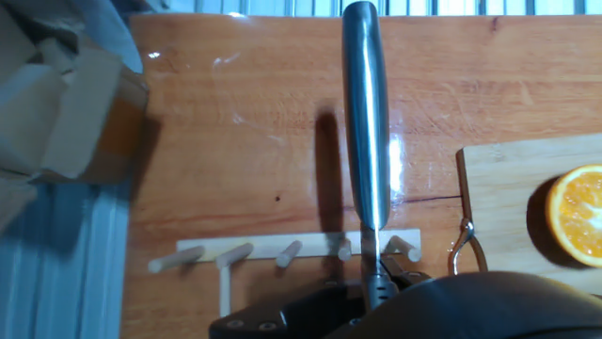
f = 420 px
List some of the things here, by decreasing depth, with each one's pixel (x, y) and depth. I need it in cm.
- wooden cutting board: [505, 186], 36.3 cm
- orange half: [574, 202], 32.2 cm

